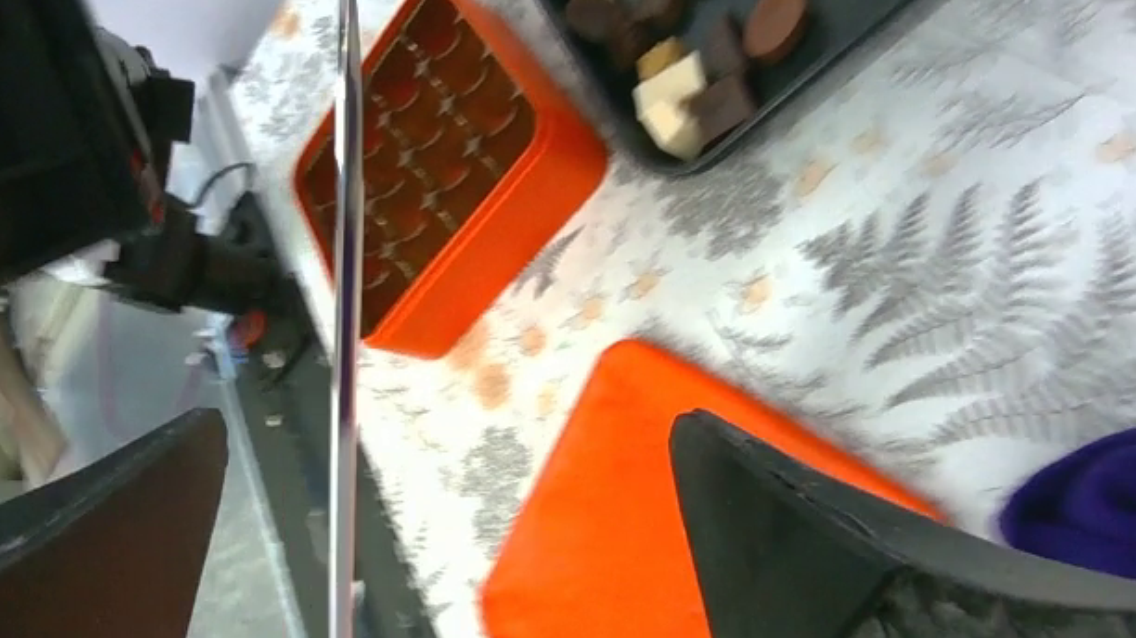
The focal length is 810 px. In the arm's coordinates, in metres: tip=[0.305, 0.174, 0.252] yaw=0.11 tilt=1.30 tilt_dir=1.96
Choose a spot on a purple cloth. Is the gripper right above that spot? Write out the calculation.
Purple cloth: pixel (1120, 512)
Going straight down, the gripper lands at: (899, 505)
Offset right in the image ≈ 0.070 m
Offset up in the image ≈ -0.009 m
Image right, in the arm's axes = (cos(yaw), sin(yaw)) = (cos(0.11), sin(0.11)) = (0.994, 0.110)
Image up, in the arm's axes = (-sin(yaw), cos(yaw)) = (-0.110, 0.994)
Move = offset right * image right + offset up * image up = 0.070 * (0.994, 0.110) + (-0.009) * (-0.110, 0.994) = (0.071, -0.001) m
Goal = tip + move = (0.305, 0.174) + (0.071, -0.001) = (0.376, 0.173) m
Distance to move = sqrt(0.071^2 + (-0.001)^2) = 0.071 m
Lined up (within 0.02 m)? 0.071 >= 0.02, so no
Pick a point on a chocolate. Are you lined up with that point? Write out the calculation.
Chocolate: pixel (782, 13)
Going straight down, the gripper lands at: (899, 505)
Offset right in the image ≈ -0.008 m
Offset up in the image ≈ 0.224 m
Image right, in the arm's axes = (cos(yaw), sin(yaw)) = (cos(0.11), sin(0.11)) = (0.994, 0.110)
Image up, in the arm's axes = (-sin(yaw), cos(yaw)) = (-0.110, 0.994)
Move = offset right * image right + offset up * image up = -0.008 * (0.994, 0.110) + 0.224 * (-0.110, 0.994) = (-0.033, 0.222) m
Goal = tip + move = (0.305, 0.174) + (-0.033, 0.222) = (0.272, 0.396) m
Distance to move = sqrt((-0.033)^2 + 0.222^2) = 0.224 m
Lined up (within 0.02 m)? 0.224 >= 0.02, so no
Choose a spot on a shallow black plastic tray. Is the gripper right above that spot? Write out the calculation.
Shallow black plastic tray: pixel (858, 2)
Going straight down, the gripper lands at: (899, 505)
Offset right in the image ≈ 0.021 m (as if seen from straight overhead; perspective puts the point's pixel left of the landing spot)
Offset up in the image ≈ 0.224 m
Image right, in the arm's axes = (cos(yaw), sin(yaw)) = (cos(0.11), sin(0.11)) = (0.994, 0.110)
Image up, in the arm's axes = (-sin(yaw), cos(yaw)) = (-0.110, 0.994)
Move = offset right * image right + offset up * image up = 0.021 * (0.994, 0.110) + 0.224 * (-0.110, 0.994) = (-0.004, 0.225) m
Goal = tip + move = (0.305, 0.174) + (-0.004, 0.225) = (0.301, 0.399) m
Distance to move = sqrt((-0.004)^2 + 0.225^2) = 0.225 m
Lined up (within 0.02 m)? 0.225 >= 0.02, so no
